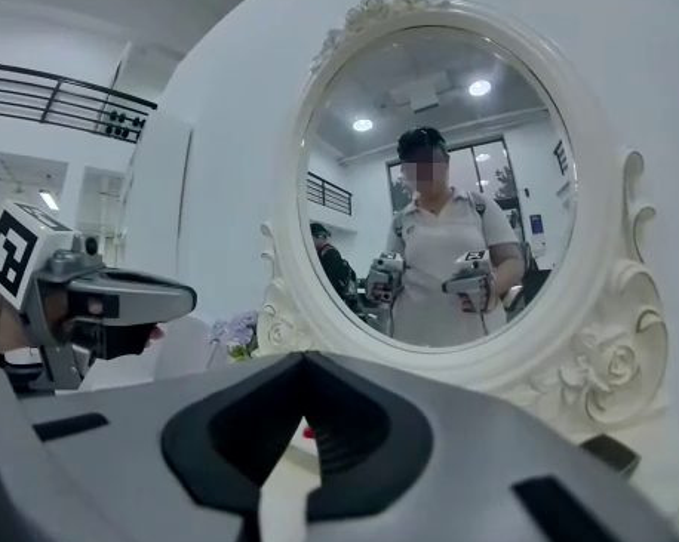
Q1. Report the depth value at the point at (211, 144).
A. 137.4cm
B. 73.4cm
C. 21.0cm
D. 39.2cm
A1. B

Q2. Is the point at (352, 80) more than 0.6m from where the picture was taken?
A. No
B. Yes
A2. A

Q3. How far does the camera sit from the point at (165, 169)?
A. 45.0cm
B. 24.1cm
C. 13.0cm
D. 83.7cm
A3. D

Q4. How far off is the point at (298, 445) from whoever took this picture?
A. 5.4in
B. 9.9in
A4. B

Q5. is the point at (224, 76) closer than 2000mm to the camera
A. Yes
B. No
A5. A

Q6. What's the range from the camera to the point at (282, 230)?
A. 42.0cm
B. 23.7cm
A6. A

